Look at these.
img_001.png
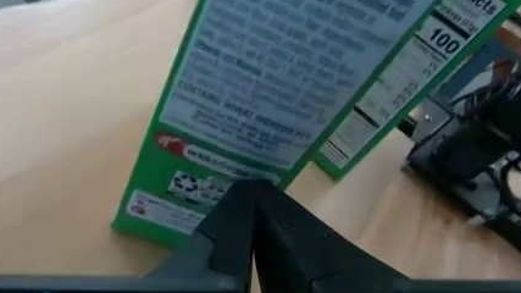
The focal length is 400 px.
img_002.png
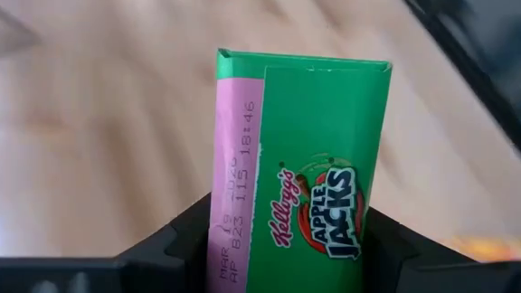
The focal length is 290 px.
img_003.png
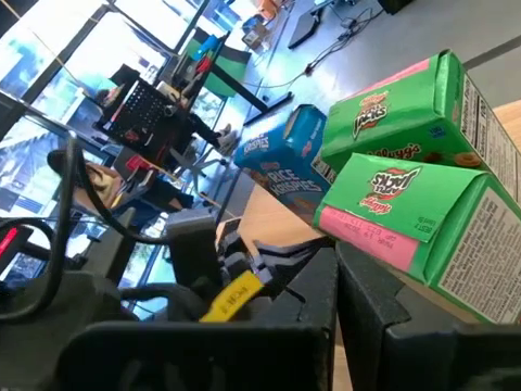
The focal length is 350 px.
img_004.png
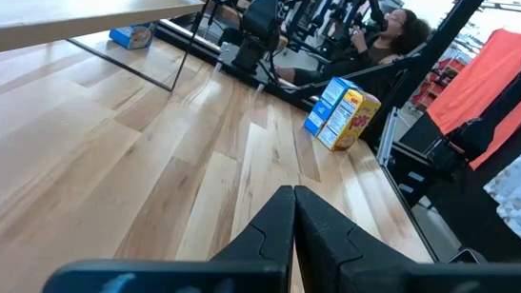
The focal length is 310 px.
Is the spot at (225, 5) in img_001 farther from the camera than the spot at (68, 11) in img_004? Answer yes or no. no
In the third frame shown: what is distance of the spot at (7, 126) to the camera 3.182 meters
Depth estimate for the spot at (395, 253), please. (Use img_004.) 0.062 meters
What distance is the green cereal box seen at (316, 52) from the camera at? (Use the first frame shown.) 0.079 meters
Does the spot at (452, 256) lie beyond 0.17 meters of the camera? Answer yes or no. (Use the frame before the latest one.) no
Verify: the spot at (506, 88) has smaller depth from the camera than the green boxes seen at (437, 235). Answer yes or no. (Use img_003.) no
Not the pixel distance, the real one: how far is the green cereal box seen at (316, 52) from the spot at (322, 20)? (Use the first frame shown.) 0.007 meters
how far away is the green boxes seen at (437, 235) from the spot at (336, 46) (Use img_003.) 3.048 meters
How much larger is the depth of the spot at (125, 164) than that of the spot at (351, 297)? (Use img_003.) 2.389 meters
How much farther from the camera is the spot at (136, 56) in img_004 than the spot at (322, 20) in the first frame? 0.484 meters
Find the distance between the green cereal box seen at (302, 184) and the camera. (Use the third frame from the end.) 0.065 meters
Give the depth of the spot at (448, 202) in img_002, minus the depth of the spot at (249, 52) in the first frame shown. 0.222 meters
